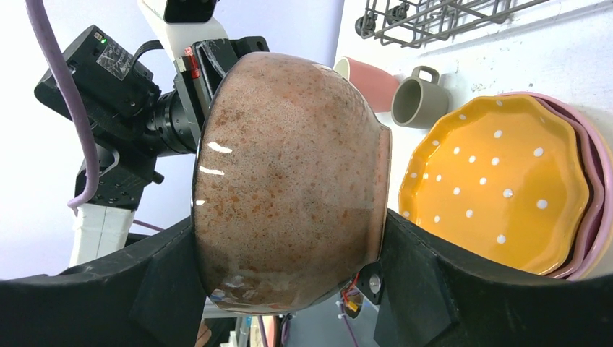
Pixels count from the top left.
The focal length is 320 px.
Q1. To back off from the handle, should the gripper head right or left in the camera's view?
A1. Left.

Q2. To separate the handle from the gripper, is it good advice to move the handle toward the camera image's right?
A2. Yes.

